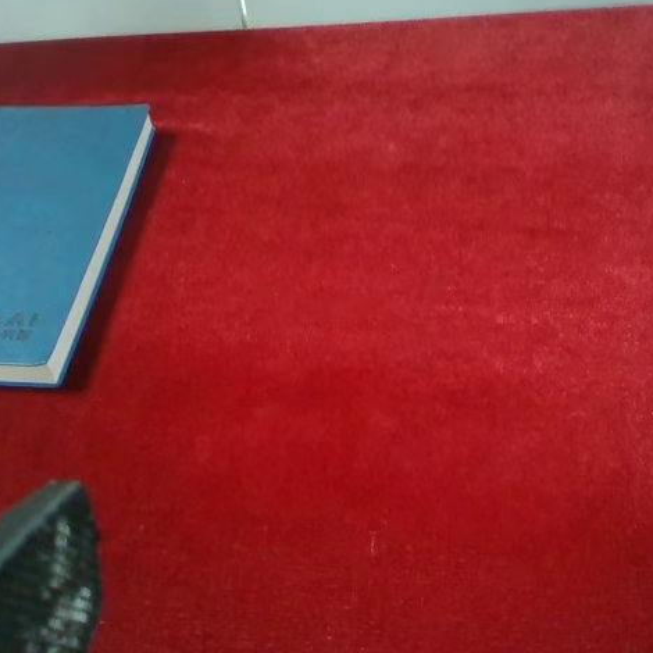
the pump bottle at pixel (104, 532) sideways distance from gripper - No pump bottle in view.
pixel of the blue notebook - (29, 236)
